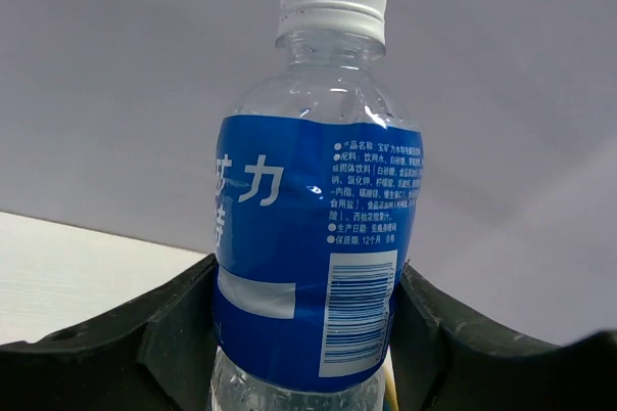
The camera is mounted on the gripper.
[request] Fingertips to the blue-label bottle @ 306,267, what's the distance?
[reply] About 2.1 in
